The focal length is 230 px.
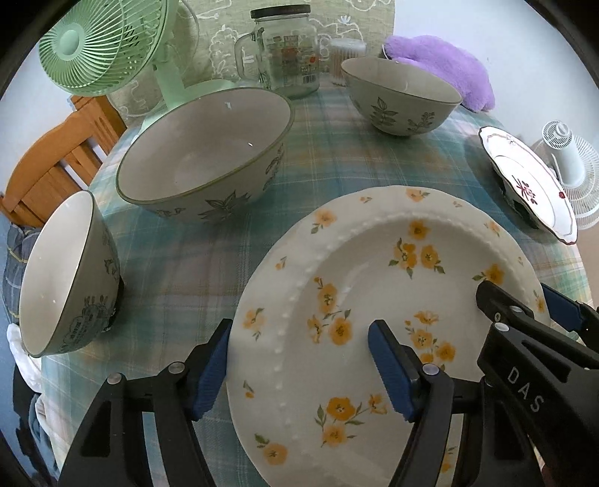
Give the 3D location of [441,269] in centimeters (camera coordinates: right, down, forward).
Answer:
(9.1, 0.5, 13.0)

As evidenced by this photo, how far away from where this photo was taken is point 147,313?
0.138 meters

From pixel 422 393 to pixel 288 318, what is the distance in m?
0.068

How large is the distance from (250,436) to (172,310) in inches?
3.93

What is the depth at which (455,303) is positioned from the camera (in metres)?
0.122

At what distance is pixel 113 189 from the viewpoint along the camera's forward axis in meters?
0.206

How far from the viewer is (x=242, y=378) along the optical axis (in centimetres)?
9.2

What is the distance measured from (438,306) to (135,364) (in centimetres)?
21.1

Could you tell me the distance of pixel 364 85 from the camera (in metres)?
0.145

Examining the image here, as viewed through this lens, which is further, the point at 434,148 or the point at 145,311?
the point at 434,148

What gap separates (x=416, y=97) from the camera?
0.129 metres

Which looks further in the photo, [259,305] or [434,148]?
[434,148]

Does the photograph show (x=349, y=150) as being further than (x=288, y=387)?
Yes

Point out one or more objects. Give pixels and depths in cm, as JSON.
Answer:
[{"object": "large cream yellow-flowered plate", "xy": [378, 262], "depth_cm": 13.1}]

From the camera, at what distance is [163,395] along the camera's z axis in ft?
0.187

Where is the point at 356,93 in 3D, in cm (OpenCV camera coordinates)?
(4.9, -15.2, 16.4)

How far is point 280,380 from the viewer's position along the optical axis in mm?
94

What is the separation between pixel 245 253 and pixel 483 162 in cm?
28.4
